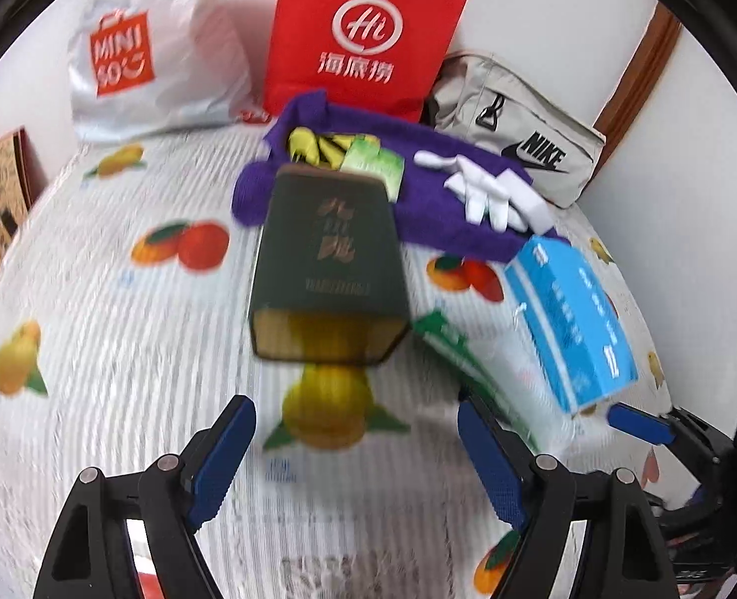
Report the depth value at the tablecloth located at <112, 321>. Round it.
0.15 meters
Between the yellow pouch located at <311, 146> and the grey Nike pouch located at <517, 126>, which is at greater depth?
The grey Nike pouch
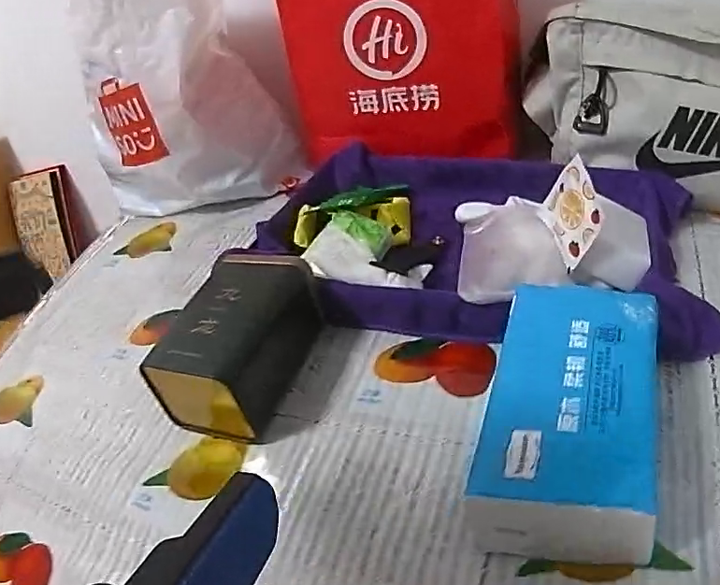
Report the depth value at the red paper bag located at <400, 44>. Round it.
0.53 meters
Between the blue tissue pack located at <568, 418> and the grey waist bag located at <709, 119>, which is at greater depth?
The grey waist bag
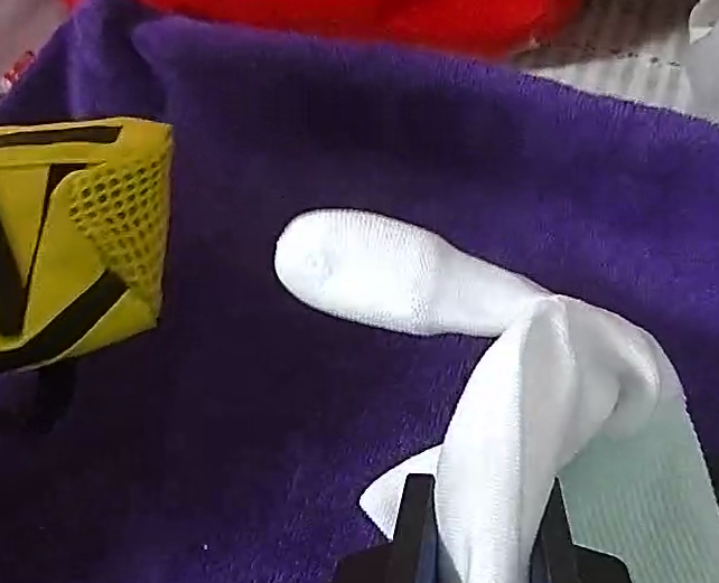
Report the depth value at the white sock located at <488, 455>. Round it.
0.10 meters
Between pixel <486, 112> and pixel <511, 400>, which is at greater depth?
Pixel <486, 112>
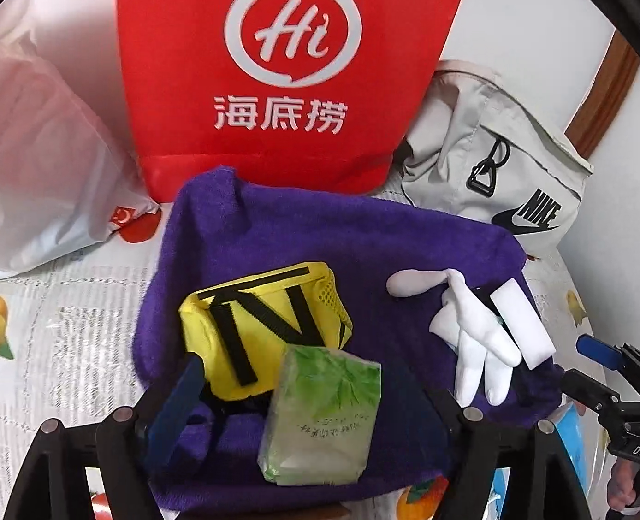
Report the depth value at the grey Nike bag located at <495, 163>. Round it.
0.23 meters
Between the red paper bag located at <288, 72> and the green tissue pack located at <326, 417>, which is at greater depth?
The red paper bag
